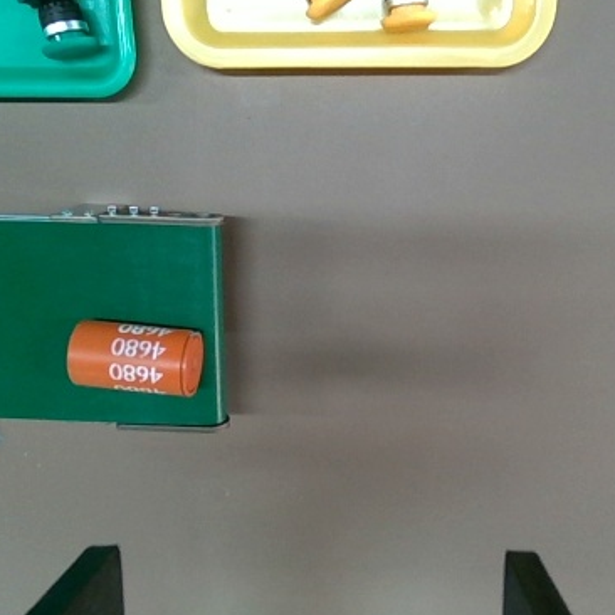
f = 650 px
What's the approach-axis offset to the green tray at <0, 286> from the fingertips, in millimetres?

297 millimetres.

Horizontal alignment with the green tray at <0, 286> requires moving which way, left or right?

Left.

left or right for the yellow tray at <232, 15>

Left.

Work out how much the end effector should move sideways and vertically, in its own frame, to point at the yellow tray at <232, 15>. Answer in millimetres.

Left: 78 millimetres and up: 247 millimetres.

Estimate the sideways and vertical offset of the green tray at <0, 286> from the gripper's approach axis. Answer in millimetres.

Left: 238 millimetres and up: 57 millimetres.

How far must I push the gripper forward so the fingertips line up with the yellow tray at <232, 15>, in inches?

12.8 inches.

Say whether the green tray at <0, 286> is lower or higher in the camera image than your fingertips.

Higher.

